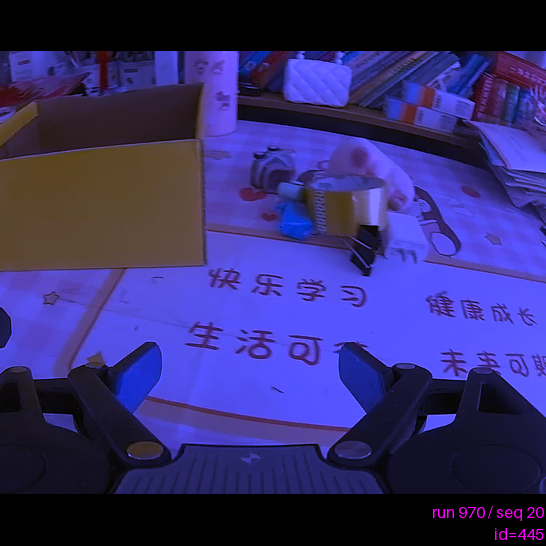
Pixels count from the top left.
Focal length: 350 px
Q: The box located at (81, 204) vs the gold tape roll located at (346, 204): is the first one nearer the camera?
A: Yes.
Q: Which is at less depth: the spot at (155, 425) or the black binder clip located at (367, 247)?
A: The spot at (155, 425).
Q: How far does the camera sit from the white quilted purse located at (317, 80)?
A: 57.7 cm.
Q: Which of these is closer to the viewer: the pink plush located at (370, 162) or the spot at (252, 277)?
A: The spot at (252, 277).
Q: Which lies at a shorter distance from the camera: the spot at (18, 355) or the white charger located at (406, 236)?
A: The spot at (18, 355).
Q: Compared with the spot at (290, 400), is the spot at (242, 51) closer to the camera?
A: No.
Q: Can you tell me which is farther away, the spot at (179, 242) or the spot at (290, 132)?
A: The spot at (290, 132).
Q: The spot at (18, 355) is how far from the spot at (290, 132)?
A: 54.1 cm.
